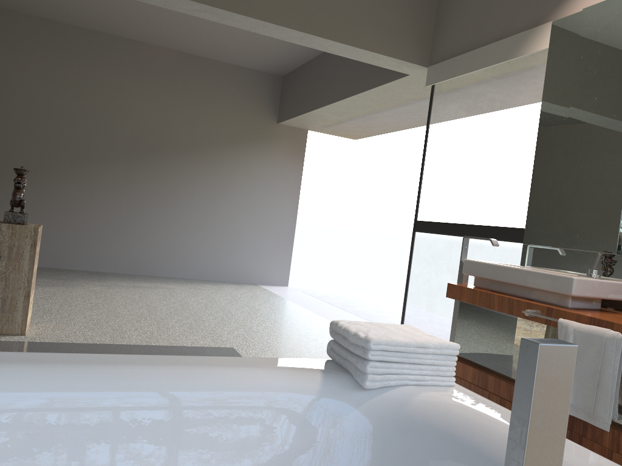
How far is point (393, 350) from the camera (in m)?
1.633
